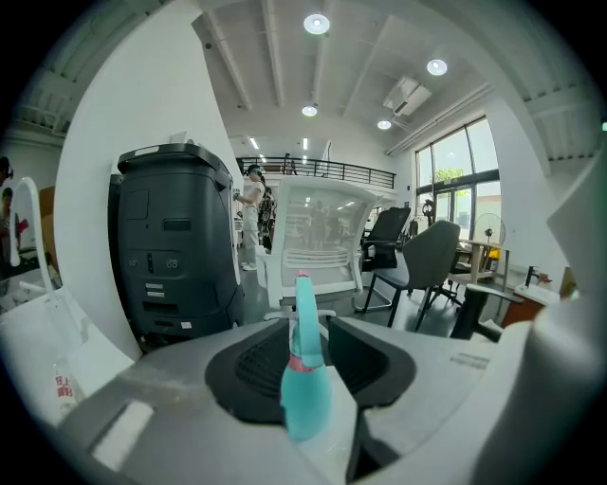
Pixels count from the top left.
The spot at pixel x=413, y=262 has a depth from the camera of 0.6 metres.
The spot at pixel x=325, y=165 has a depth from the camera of 5.0 metres.
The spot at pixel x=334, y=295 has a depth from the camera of 0.6 metres.
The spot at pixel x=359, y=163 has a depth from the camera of 4.9 metres.
